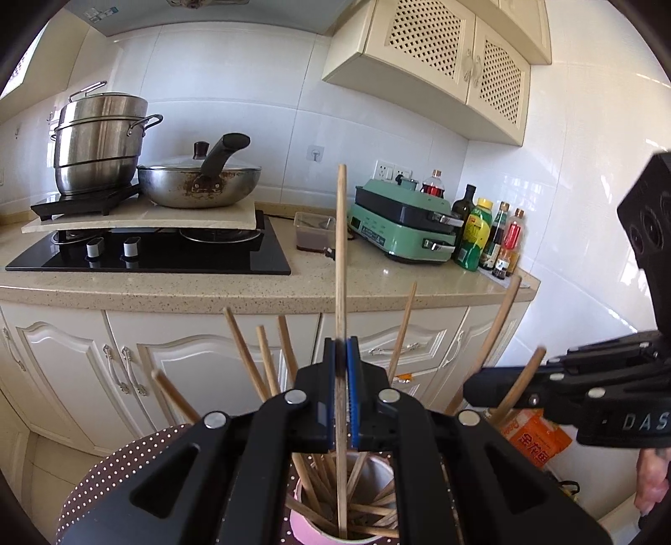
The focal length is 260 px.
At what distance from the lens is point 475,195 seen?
1.02 metres

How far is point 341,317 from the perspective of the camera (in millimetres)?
131

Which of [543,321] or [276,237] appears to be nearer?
[276,237]

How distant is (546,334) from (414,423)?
3.233 feet

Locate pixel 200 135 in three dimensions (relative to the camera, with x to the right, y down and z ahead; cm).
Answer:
(-46.8, -49.4, 68.6)

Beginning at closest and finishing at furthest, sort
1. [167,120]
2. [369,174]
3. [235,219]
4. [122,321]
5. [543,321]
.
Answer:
1. [122,321]
2. [235,219]
3. [167,120]
4. [543,321]
5. [369,174]

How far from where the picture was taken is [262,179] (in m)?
0.84

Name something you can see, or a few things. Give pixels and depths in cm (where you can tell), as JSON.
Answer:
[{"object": "steel steamer", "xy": [99, 143]}, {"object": "black hob", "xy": [168, 252], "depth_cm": 44.6}, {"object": "brown dotted tablecloth", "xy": [109, 470]}, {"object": "wok", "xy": [197, 185], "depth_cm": 41.3}, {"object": "pink cup", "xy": [308, 529]}, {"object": "counter", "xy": [210, 289], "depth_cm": 37.5}]

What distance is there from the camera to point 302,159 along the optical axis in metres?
0.85

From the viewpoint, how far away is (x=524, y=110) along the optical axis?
2.237 feet

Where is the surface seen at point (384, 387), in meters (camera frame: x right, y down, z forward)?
(0.017, 0.039, 0.088)

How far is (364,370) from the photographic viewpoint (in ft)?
0.32

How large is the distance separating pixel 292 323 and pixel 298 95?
783 millimetres

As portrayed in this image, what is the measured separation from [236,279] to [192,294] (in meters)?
0.09

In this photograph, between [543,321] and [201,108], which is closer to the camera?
[201,108]

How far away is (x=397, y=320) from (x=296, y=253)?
0.877 feet

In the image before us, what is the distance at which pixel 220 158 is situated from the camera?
0.34m

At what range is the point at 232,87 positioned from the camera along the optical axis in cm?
64.1
